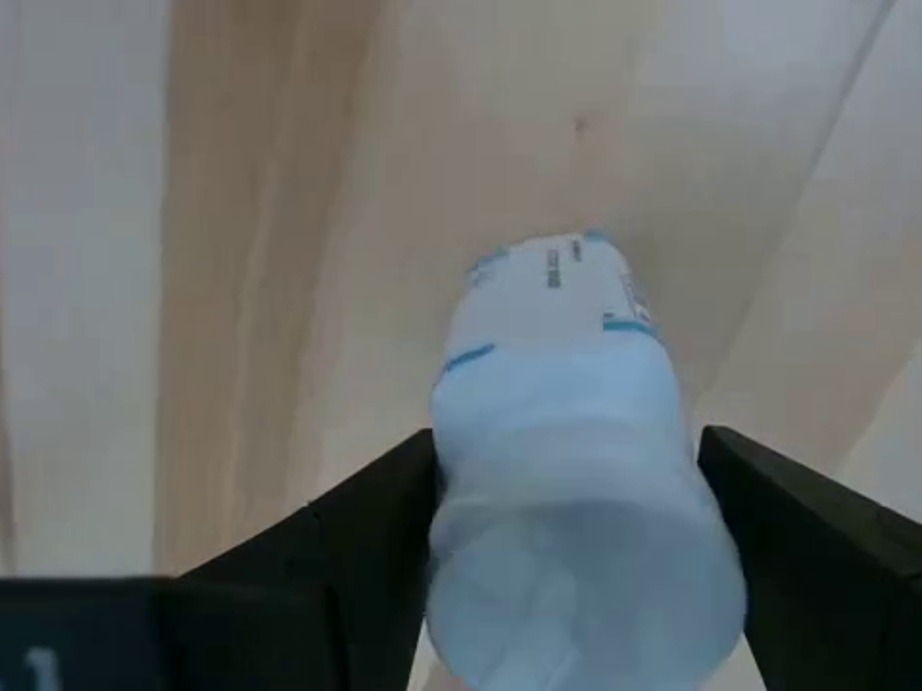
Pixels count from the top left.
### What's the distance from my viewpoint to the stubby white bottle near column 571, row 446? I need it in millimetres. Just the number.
76

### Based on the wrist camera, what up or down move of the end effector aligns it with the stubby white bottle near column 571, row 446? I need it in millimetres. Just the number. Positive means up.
18

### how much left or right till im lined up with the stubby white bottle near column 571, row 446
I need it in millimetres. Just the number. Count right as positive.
-4

